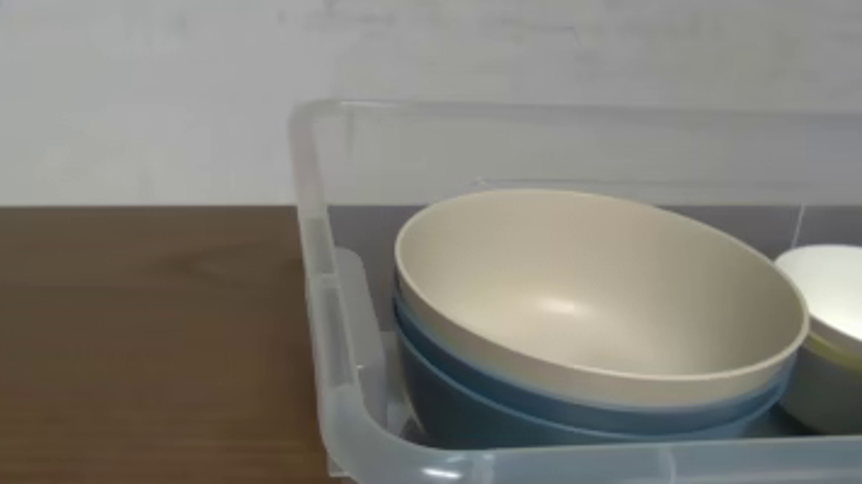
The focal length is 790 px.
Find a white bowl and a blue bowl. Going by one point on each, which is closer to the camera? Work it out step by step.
White bowl: at (587, 291), depth ≈ 39.4 cm
Blue bowl: at (635, 422), depth ≈ 27.0 cm
Depths: 27.0 < 39.4
Answer: blue bowl
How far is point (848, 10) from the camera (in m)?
0.578
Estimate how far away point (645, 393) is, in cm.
26.5
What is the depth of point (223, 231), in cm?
57.1
